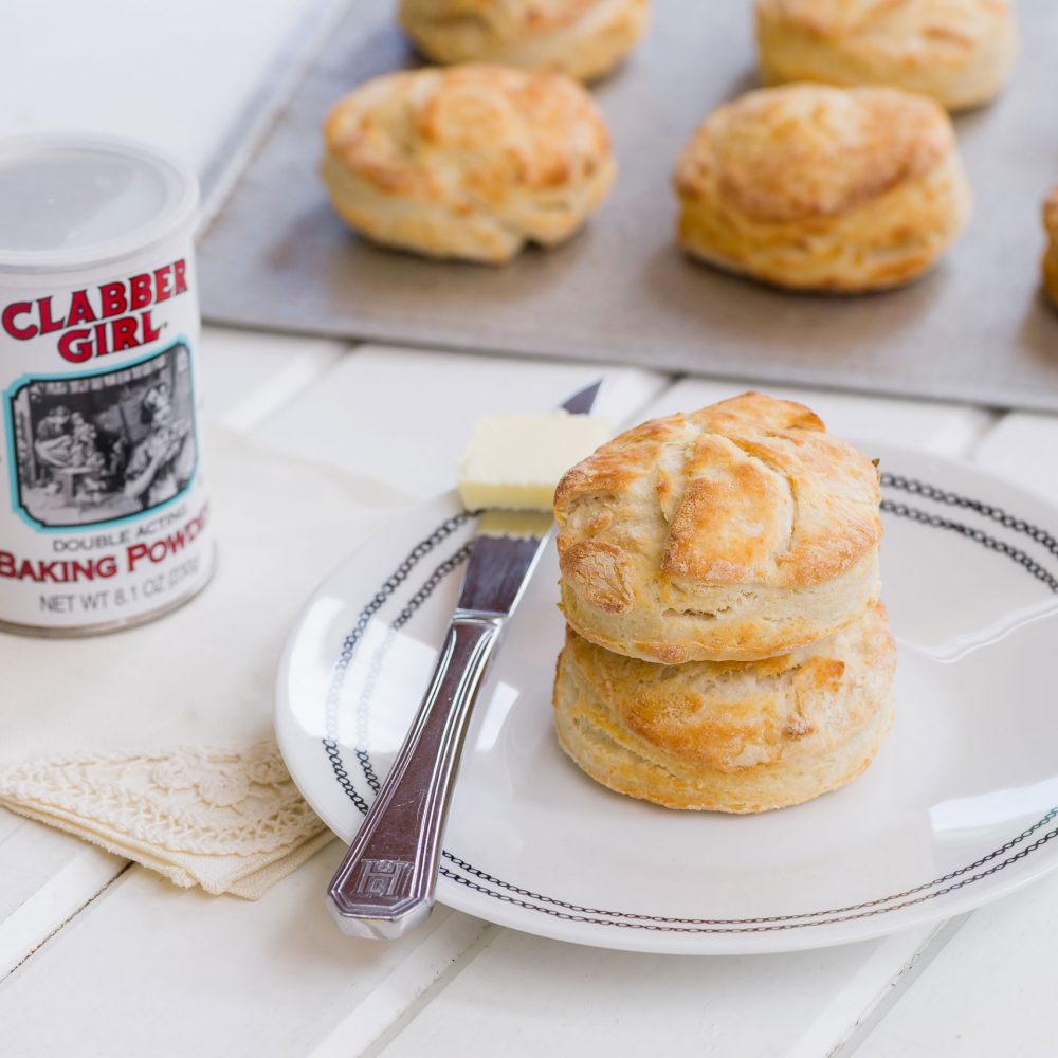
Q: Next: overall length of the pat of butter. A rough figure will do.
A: 0.04 m.
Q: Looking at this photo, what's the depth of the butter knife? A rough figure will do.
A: 0.58 m.
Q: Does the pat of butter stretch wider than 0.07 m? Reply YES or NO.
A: NO.
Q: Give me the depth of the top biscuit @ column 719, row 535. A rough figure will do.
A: 0.55 m.
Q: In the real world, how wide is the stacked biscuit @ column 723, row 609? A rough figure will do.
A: 0.08 m.
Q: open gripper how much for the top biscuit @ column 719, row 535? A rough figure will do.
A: 0.07 m.
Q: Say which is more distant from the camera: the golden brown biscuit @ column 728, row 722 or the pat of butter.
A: The pat of butter.
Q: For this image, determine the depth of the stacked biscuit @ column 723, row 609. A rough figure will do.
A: 0.55 m.
